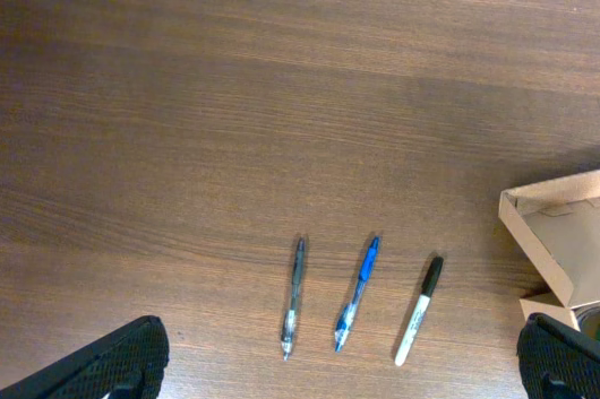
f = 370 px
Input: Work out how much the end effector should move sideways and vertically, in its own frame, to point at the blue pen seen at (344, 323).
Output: Move 0.4 centimetres to the left and 24.8 centimetres down.
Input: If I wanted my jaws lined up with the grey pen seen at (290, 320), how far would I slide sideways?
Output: 6.8 centimetres to the left, roughly.
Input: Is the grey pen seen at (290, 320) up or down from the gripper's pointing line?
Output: In the end effector's frame, pointing straight at the grey pen seen at (290, 320) requires the gripper to move down.
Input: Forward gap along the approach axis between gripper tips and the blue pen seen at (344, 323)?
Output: 25.9 centimetres.
